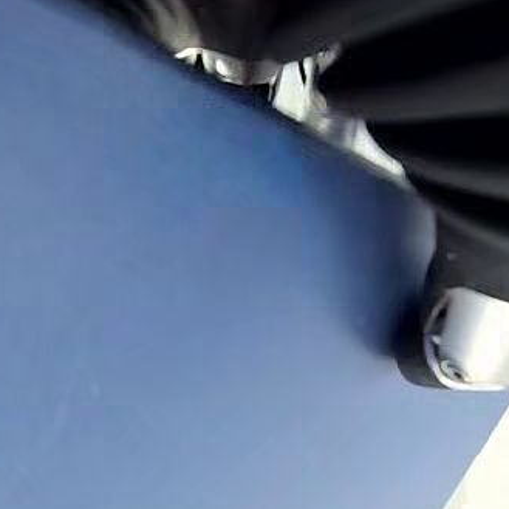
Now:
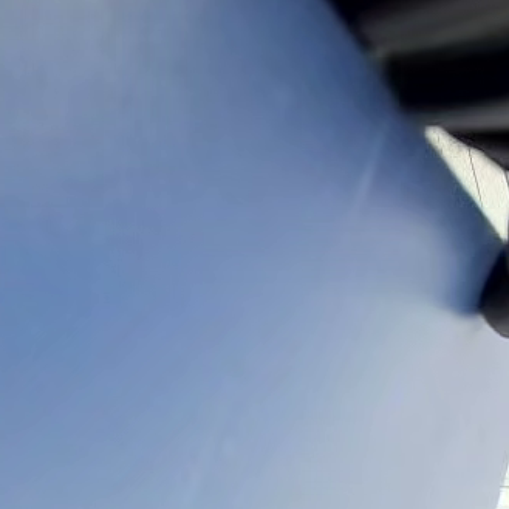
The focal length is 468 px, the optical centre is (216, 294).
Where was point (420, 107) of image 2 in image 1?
on the gripper
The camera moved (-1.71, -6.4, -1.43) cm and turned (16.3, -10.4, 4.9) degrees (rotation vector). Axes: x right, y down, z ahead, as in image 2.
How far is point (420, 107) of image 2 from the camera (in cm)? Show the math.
Same point in image 1: it moves with the camera, so can't triangulate
Depth ~ 6.4 cm
